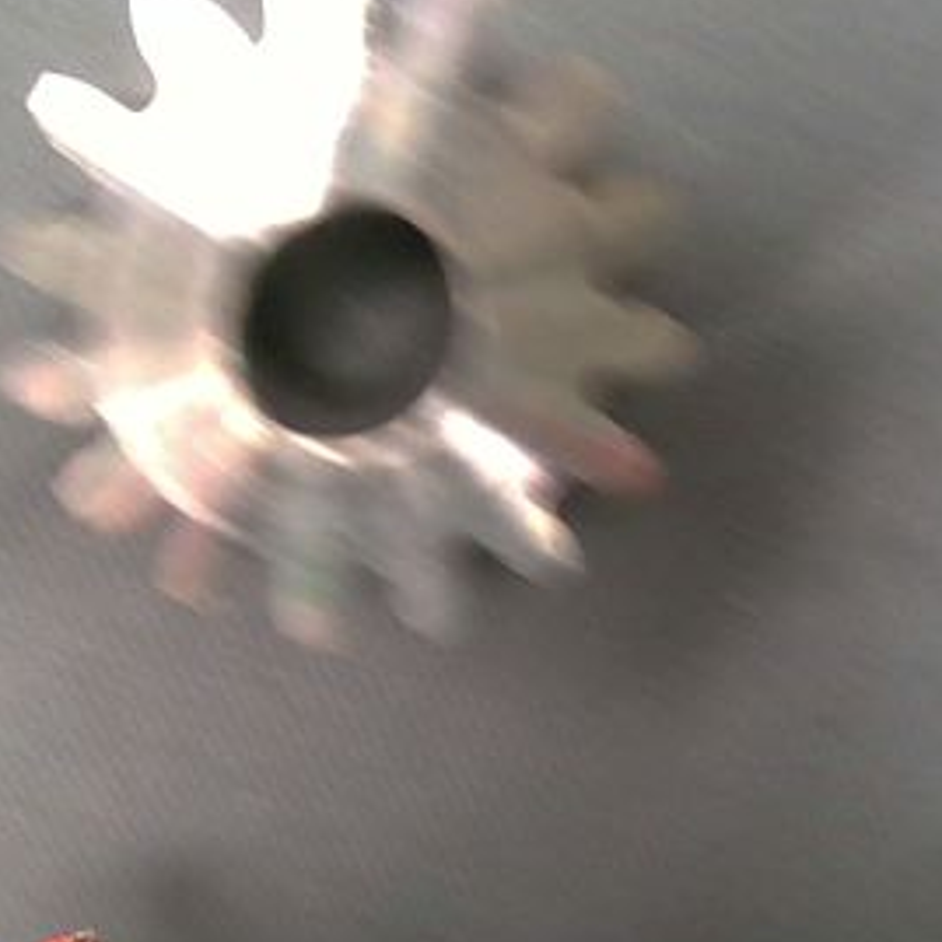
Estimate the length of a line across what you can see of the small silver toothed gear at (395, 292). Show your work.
Actual size ~ 3.5 cm
Opposite edges: (47, 292), (614, 292)
Size in the image = 614 - 47 = 567 px
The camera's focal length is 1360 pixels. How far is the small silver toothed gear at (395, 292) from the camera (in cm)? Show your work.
Depth = focal length * actual size / size in the image = 1360 * 3.5 / 567 = 8.4 cm
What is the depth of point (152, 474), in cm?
8.6
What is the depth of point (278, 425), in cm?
8.5
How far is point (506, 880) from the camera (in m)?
0.127
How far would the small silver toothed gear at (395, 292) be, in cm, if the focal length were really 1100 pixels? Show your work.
Depth = focal length * actual size / size in the image = 1100 * 3.5 / 567 = 6.8 cm
